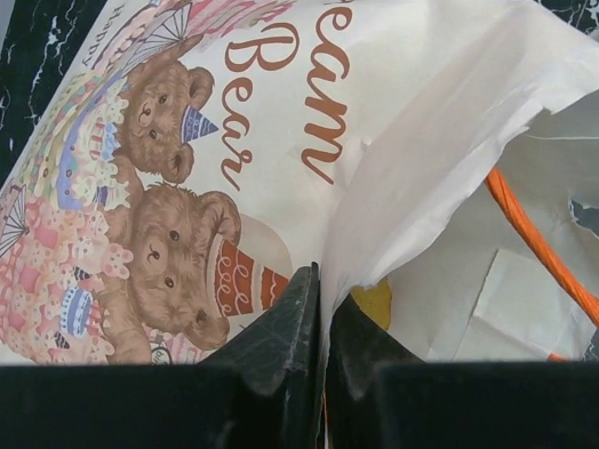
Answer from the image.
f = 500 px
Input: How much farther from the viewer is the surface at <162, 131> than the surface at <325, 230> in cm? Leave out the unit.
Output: 3.9
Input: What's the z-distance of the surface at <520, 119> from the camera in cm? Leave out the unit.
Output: 10.3
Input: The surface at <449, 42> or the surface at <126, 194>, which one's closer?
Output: surface at <449, 42>
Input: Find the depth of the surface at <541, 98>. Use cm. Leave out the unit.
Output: 10.2
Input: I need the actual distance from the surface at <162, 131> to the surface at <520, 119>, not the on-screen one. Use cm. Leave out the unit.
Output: 13.0
